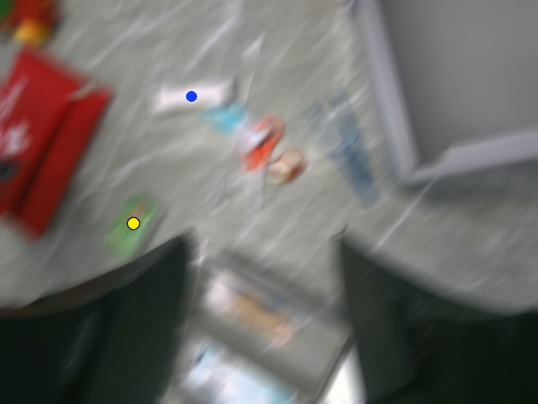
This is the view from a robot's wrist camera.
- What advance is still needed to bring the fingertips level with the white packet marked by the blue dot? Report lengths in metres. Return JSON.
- {"result_m": 0.213}
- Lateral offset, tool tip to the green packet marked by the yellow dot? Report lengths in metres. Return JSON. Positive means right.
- {"right_m": -0.143}
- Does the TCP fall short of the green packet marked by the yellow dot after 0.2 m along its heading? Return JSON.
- {"result": false}
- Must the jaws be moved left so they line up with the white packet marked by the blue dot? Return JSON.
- {"result": true}
